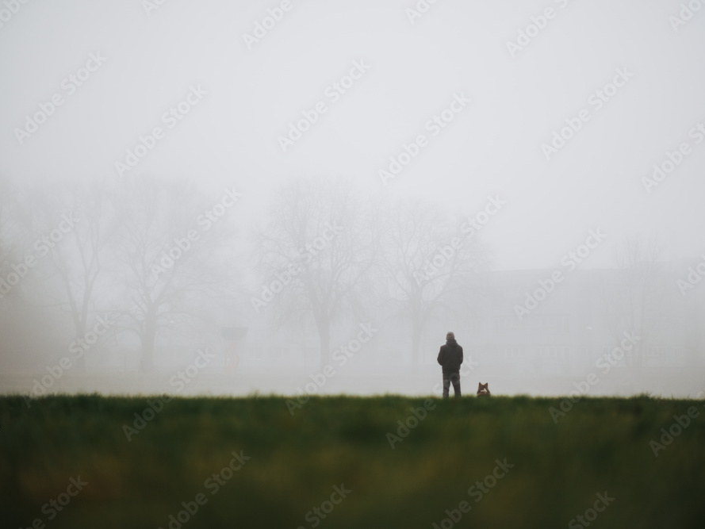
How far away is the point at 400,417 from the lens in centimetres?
646

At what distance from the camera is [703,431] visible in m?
5.58

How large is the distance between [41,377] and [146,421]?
33.4 metres

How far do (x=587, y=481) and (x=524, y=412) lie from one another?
344 centimetres

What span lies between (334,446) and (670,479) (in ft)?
8.52

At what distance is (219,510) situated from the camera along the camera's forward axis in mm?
3292

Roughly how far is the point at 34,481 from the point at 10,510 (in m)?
0.36

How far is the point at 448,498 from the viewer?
3436 mm

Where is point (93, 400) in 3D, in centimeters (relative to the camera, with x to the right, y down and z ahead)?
(-377, 199, 805)

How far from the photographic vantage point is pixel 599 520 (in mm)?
3265

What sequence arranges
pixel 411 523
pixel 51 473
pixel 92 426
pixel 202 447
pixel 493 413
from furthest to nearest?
pixel 493 413 → pixel 92 426 → pixel 202 447 → pixel 51 473 → pixel 411 523

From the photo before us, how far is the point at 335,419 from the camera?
626 cm

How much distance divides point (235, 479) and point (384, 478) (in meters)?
1.03

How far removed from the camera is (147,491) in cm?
362

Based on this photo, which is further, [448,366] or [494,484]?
[448,366]

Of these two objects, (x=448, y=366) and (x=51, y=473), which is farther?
(x=448, y=366)

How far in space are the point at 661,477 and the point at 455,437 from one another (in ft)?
6.03

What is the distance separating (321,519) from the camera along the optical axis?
10.6ft

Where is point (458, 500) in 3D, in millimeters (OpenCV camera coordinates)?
(674, 1497, 3423)

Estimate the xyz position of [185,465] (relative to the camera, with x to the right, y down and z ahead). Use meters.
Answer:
(-1.23, 1.49, 4.08)

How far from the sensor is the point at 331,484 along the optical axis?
3685 millimetres

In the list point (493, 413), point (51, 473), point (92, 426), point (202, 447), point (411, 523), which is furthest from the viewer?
point (493, 413)
